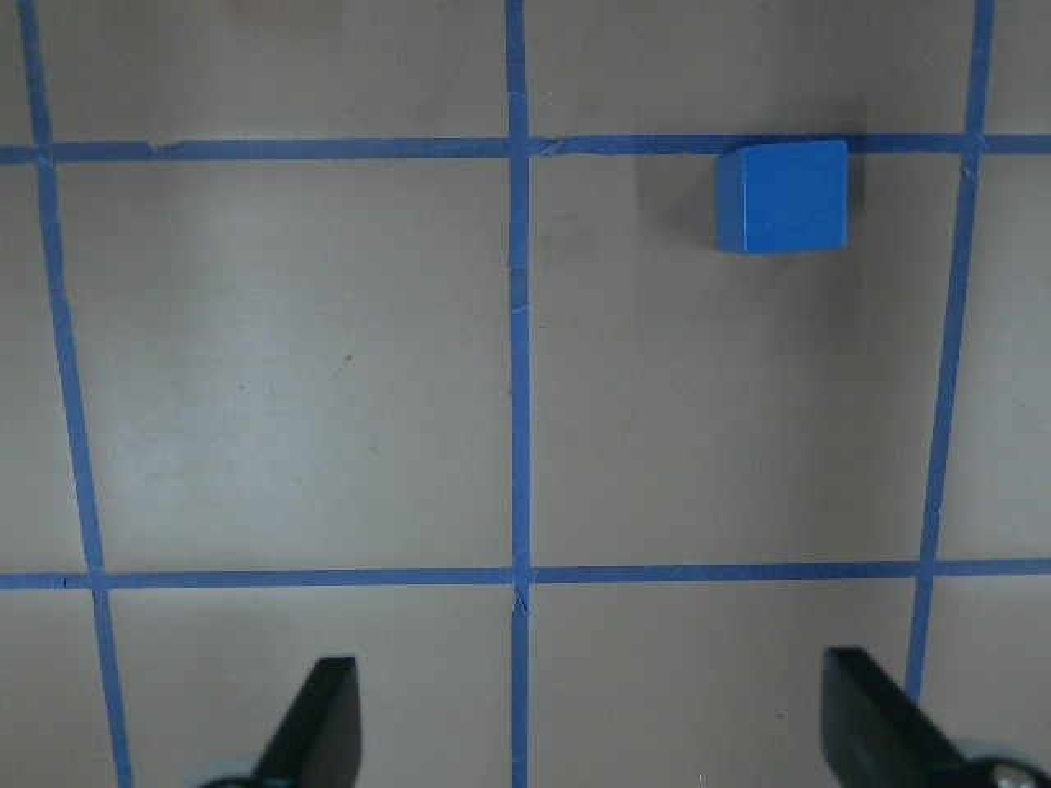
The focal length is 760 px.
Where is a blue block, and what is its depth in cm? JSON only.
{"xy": [782, 194], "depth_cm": 35.4}
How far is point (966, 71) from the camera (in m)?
0.391
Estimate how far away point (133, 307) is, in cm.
40.9
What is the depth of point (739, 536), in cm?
44.2
